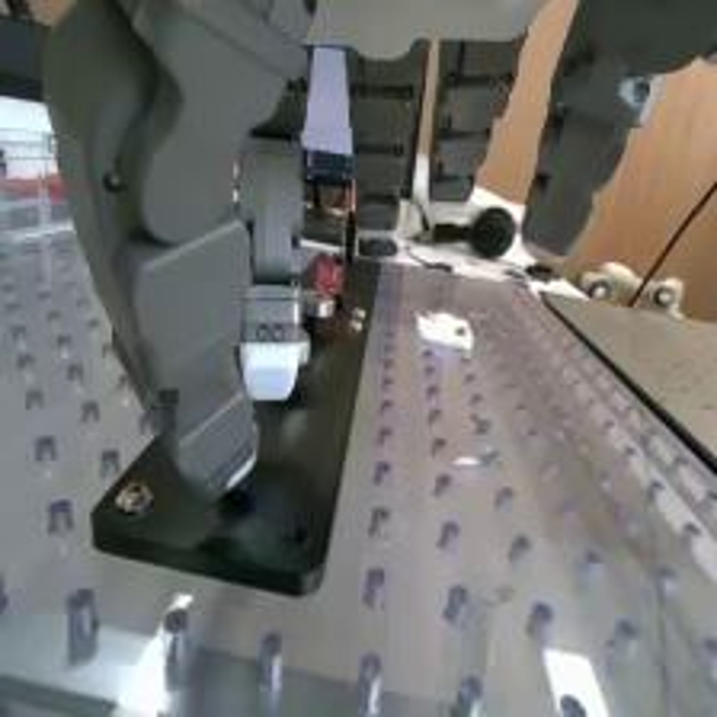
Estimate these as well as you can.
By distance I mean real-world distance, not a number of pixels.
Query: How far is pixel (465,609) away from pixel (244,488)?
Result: 2.9 inches.
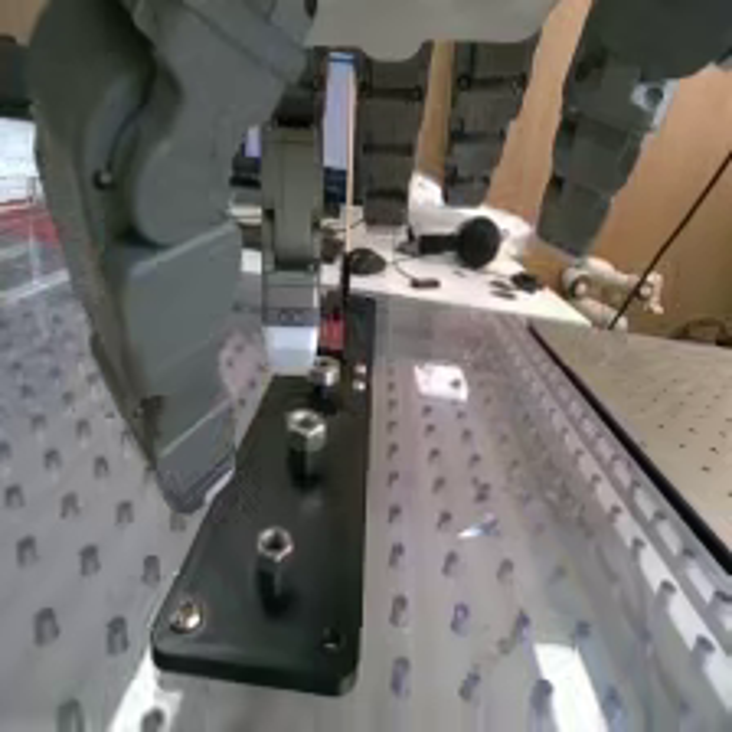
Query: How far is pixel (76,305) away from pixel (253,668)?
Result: 13.8 inches.
